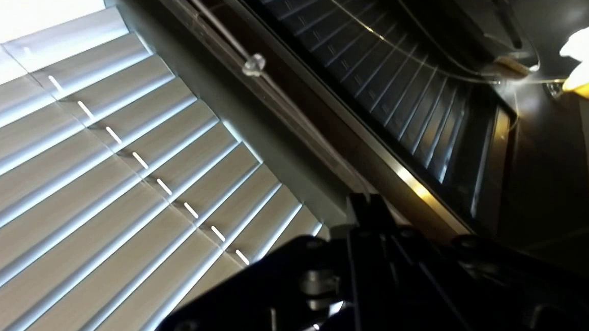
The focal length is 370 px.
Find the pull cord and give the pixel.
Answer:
(282,96)

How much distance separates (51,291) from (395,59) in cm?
88.3

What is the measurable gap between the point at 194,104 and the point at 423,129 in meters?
0.566

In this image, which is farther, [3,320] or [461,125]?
[461,125]

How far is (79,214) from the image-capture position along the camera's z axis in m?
0.409

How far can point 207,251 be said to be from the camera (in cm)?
46.0

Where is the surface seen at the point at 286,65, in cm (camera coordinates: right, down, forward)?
(-1.2, -15.9, 59.8)

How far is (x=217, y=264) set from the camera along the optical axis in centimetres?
45.8

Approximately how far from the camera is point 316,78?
1.972 feet

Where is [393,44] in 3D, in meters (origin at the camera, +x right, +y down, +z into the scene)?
(0.266, -0.326, 1.005)

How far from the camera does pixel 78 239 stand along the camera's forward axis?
398 millimetres

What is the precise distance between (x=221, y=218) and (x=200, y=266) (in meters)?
0.069

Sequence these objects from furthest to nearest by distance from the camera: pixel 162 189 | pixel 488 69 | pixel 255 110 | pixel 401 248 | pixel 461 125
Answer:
pixel 488 69 > pixel 461 125 > pixel 255 110 > pixel 162 189 > pixel 401 248

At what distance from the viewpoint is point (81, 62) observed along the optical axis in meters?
0.483

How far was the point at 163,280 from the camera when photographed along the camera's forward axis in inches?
16.53

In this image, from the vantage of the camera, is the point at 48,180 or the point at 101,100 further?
the point at 101,100

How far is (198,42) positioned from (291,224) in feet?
0.993

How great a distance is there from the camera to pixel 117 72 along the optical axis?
504 mm
